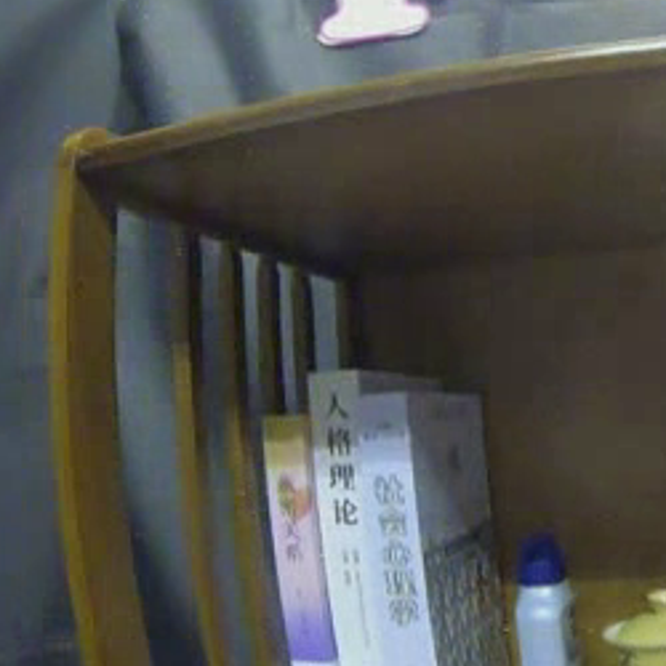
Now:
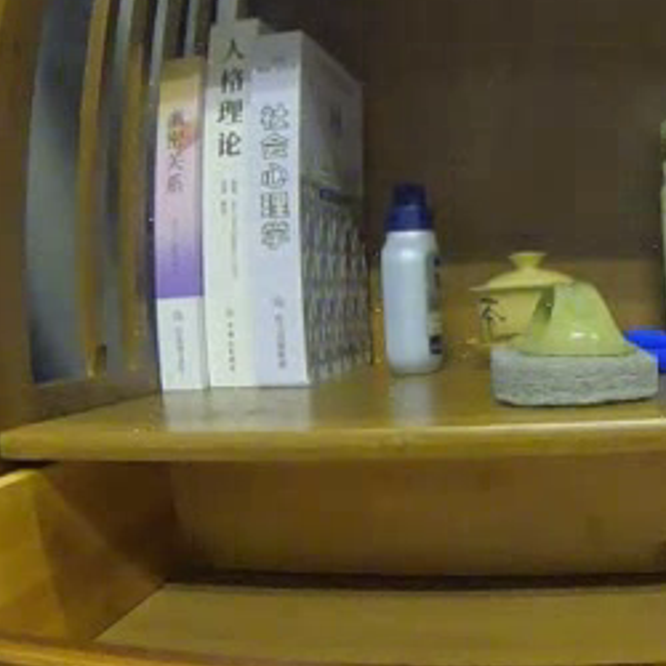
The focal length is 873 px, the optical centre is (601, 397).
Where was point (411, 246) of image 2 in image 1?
[545, 603]
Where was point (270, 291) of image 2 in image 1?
[404, 662]
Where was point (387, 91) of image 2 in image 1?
[507, 407]
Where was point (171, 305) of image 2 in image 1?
out of view
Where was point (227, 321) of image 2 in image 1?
out of view
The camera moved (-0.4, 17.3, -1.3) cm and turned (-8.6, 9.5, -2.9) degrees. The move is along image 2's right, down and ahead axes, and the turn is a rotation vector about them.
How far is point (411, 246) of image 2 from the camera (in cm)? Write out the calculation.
In image 1: (545, 603)
Lens distortion: too large to triangulate
Estimated depth: about 55.3 cm
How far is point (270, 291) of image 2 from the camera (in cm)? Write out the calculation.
In image 1: (404, 662)
Lens distortion: too large to triangulate
Estimated depth: about 50.3 cm
